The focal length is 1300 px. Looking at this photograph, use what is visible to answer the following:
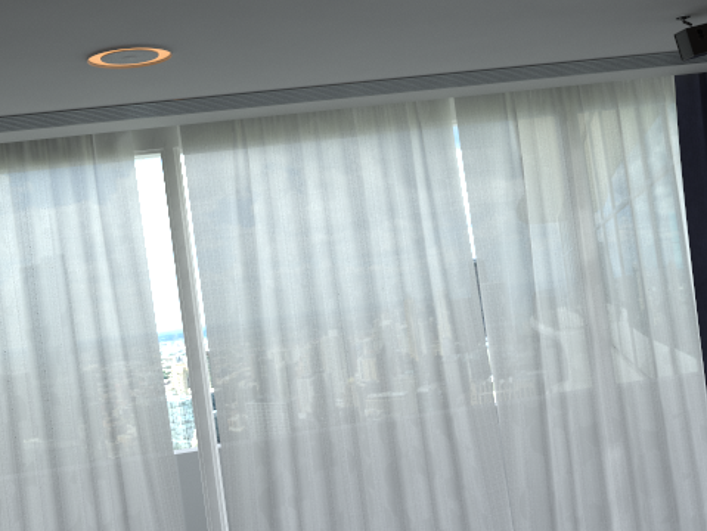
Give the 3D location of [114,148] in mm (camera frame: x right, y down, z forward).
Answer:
(-939, -464, 5272)

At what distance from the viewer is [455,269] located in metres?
5.34

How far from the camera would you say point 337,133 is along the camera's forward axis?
17.5 ft

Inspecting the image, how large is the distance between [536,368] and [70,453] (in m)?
1.87

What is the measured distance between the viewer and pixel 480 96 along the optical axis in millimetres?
5394

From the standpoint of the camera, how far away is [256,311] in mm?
5171

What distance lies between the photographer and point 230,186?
17.4 feet

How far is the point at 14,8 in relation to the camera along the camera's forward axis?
132 inches

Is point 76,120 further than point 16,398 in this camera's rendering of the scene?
No

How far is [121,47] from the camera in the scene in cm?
387

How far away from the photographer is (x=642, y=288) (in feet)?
17.6

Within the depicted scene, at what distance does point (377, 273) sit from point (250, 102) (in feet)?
2.93

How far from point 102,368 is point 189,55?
5.18ft

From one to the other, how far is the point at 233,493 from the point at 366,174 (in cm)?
138

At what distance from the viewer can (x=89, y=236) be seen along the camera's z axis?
5200mm

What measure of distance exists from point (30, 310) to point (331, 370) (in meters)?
1.18

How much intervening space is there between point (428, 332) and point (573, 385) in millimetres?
661

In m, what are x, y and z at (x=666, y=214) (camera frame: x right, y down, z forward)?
(1.33, -0.22, 5.46)

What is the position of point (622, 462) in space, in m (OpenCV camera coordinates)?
(1.12, 0.82, 5.34)

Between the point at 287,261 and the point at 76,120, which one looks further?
the point at 287,261
